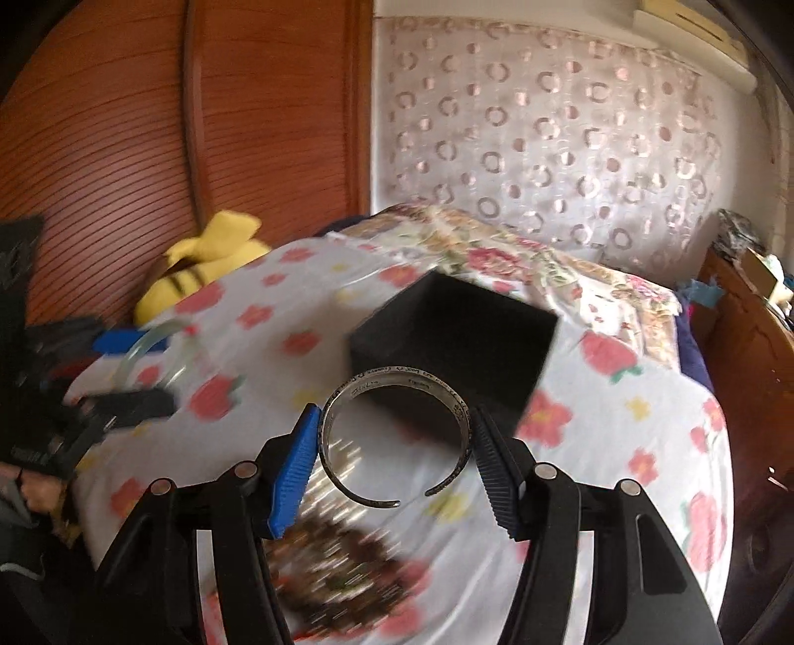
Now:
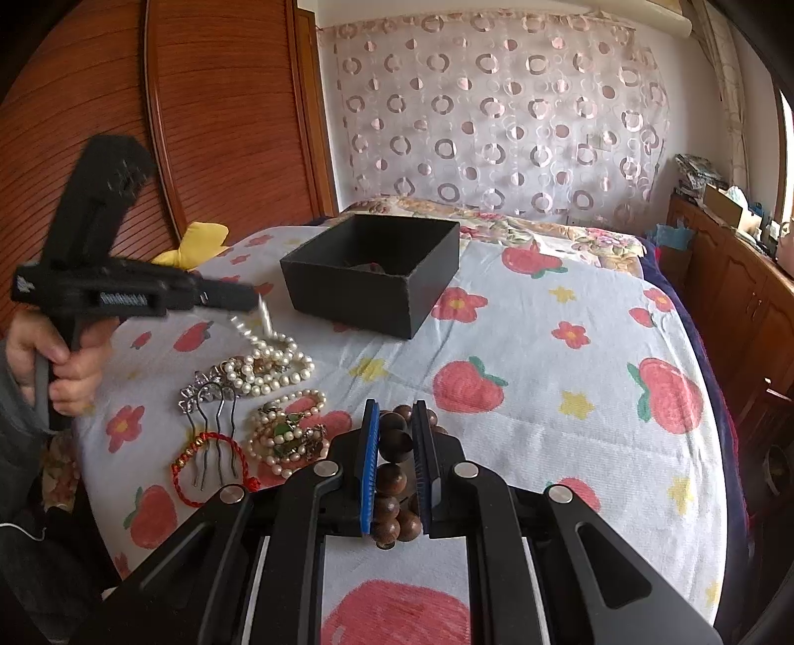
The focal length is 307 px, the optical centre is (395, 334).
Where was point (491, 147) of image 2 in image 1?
[538, 169]
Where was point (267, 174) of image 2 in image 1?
[307, 163]
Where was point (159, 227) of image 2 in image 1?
[181, 207]
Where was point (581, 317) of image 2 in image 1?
[653, 441]
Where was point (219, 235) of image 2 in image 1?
[248, 228]
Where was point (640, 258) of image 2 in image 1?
[675, 317]
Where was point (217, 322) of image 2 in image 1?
[249, 383]
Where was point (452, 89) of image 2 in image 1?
[509, 102]
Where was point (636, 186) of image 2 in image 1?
[677, 234]
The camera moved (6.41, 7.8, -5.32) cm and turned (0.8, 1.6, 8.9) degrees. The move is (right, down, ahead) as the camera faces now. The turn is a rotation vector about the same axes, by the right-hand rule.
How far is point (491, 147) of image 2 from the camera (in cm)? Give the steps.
Match in image 1: (538, 169)
Lens distortion: too large to triangulate
Depth by eye ~ 162.0 cm
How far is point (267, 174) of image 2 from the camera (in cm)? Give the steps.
Match in image 1: (307, 163)
Lens distortion: too large to triangulate
Depth by eye ~ 100.7 cm
